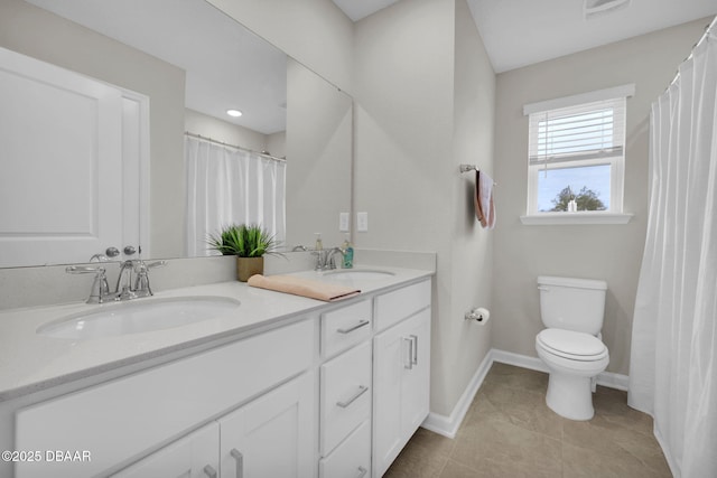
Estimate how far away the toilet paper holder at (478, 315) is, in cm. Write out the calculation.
Endpoints: (464, 316), (490, 316)
Real size: about 16.1 cm
Size in the image = 490 - 464 = 26 px
Focal length: about 310 px
Distance from the camera = focal length * real size / size in the image = 310 * 16.1 / 26 = 192.0 cm
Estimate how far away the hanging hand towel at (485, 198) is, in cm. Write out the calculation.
Endpoints: (483, 171), (485, 227)
Real size: about 34.9 cm
Size in the image = sqrt((485 - 483)^2 + (227 - 171)^2) = 56 px
Distance from the camera = focal length * real size / size in the image = 310 * 34.9 / 56 = 193.2 cm
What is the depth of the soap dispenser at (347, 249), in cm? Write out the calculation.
Endpoints: (348, 233), (348, 268)
Real size: about 21.4 cm
Size in the image = 268 - 233 = 35 px
Distance from the camera = focal length * real size / size in the image = 310 * 21.4 / 35 = 189.5 cm
